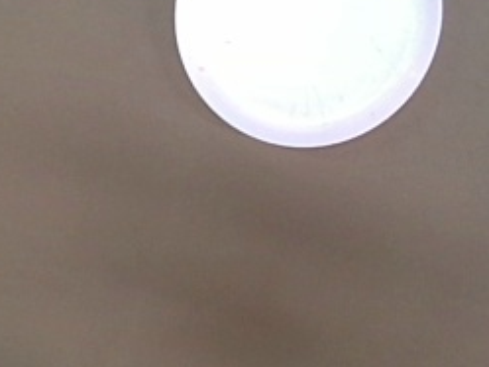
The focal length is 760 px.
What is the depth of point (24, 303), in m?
0.643
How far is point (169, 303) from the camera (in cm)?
62.1
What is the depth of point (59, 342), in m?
0.647
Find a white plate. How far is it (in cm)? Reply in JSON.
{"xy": [311, 12], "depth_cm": 54.4}
